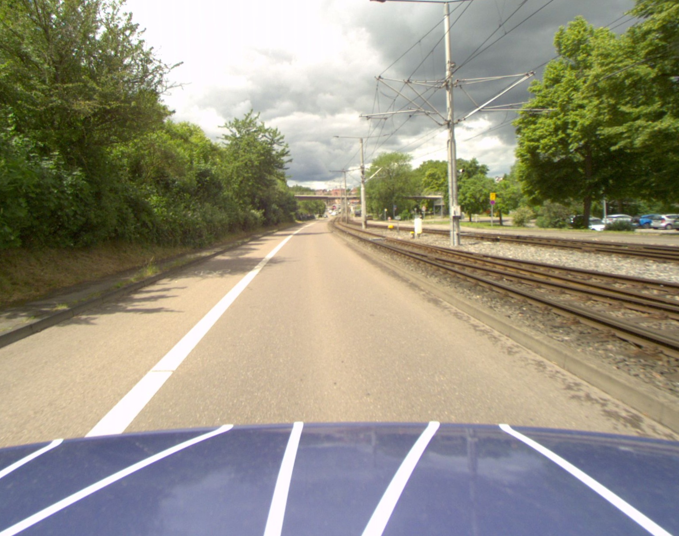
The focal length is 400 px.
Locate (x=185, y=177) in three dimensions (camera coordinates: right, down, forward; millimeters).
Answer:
(-7406, -4289, 18002)

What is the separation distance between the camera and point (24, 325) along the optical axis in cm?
583

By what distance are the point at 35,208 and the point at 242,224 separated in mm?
26903

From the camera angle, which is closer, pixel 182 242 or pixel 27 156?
pixel 27 156

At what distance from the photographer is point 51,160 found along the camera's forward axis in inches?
390

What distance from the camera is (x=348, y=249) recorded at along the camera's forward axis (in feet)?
66.4

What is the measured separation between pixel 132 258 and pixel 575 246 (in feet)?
54.8

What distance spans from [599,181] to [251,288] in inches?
1059

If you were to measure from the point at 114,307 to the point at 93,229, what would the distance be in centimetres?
438

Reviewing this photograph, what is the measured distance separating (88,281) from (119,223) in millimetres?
4154

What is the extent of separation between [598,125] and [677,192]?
22.8ft

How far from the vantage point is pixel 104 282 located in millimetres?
9776

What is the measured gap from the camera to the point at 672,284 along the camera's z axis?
28.4 feet

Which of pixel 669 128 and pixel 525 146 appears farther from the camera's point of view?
pixel 525 146

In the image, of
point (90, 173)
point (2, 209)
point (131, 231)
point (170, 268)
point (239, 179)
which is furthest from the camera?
point (239, 179)

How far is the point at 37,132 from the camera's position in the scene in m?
9.97

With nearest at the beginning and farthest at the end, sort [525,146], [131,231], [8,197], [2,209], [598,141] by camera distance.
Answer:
[8,197] → [2,209] → [131,231] → [598,141] → [525,146]

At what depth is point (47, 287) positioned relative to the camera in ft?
27.5

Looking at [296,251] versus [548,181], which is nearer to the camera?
[296,251]

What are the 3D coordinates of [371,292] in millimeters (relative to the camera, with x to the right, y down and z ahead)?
(614, 488, 8939)

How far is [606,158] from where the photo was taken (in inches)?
1139

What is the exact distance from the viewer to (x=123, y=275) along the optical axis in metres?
11.3

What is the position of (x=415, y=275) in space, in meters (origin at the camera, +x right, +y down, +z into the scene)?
(1.85, 0.15, 10.56)
